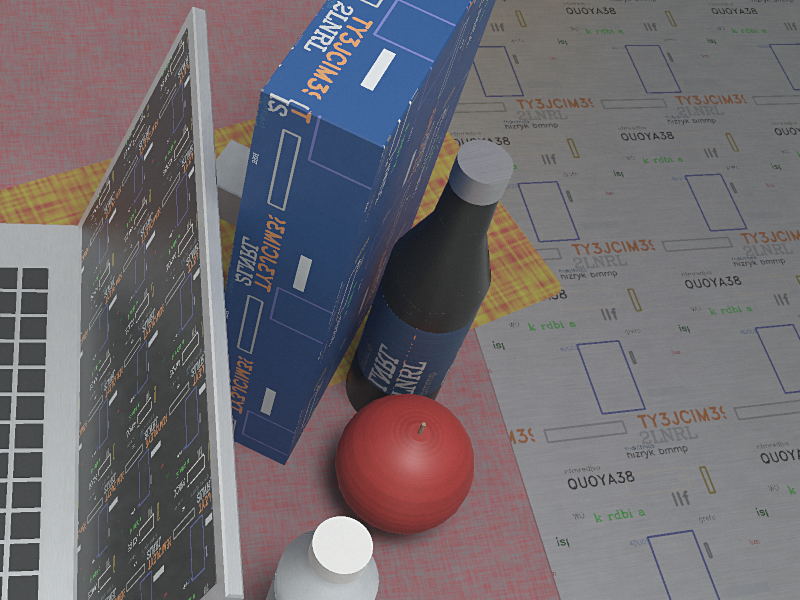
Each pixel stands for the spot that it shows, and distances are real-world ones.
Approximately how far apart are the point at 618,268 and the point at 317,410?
1418 mm

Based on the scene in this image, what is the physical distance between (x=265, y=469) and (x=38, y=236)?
218 millimetres

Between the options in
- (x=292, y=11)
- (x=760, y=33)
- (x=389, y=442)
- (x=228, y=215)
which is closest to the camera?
(x=389, y=442)

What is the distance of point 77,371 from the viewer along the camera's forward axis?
746 millimetres

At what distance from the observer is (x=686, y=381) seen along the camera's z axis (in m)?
2.017

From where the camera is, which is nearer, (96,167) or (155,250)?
(155,250)

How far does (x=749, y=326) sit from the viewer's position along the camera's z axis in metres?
2.117

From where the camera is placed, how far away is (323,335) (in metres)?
0.636

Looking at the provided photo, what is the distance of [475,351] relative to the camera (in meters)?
0.838

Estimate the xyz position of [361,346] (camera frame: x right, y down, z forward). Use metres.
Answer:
(-0.024, 0.029, 0.755)

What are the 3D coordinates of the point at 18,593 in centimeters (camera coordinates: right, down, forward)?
(-20.8, 16.0, 66.2)

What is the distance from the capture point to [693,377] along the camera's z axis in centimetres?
202.5

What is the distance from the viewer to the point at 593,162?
2263 millimetres

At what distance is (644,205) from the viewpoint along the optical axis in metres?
2.229

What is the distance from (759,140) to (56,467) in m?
1.967

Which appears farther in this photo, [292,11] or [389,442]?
[292,11]

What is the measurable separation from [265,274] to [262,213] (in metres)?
0.045

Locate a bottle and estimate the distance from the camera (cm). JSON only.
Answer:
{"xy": [432, 285], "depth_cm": 66.9}
